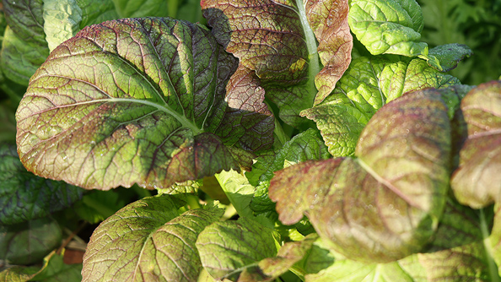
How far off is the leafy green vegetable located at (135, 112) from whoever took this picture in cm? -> Seen from the camera, the leafy green vegetable located at (135, 112) lies at a depth of 53.6cm.
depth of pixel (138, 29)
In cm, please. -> The depth at pixel (138, 29) is 56.0cm.
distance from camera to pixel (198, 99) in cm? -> The depth of pixel (198, 99) is 58.2cm.
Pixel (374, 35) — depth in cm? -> Looking through the camera, pixel (374, 35) is about 54.9cm away.
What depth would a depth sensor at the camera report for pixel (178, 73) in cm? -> The camera sees pixel (178, 73) at a depth of 56.9cm.
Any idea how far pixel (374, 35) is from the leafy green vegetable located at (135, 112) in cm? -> The distance separating pixel (374, 35) and the leafy green vegetable located at (135, 112) is roughly 20.3cm.
